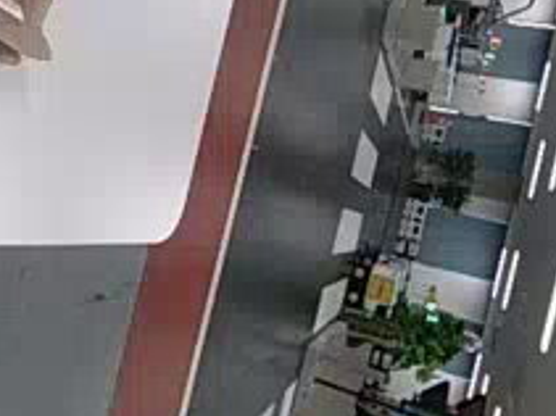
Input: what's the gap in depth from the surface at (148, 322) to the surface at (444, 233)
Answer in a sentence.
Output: Depth-wise, the surface at (444, 233) exceeds the surface at (148, 322) by 12.48 metres.
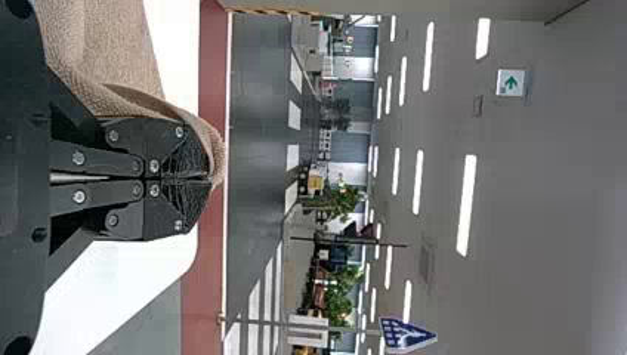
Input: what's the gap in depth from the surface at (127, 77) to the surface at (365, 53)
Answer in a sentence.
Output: Depth-wise, the surface at (365, 53) exceeds the surface at (127, 77) by 12.35 metres.
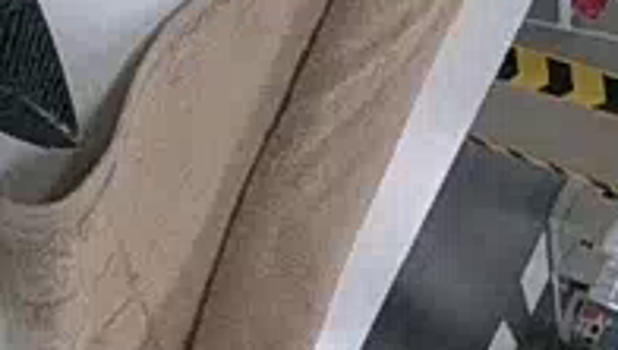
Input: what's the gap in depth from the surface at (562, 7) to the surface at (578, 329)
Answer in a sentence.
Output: Depth-wise, the surface at (578, 329) exceeds the surface at (562, 7) by 11.79 metres.
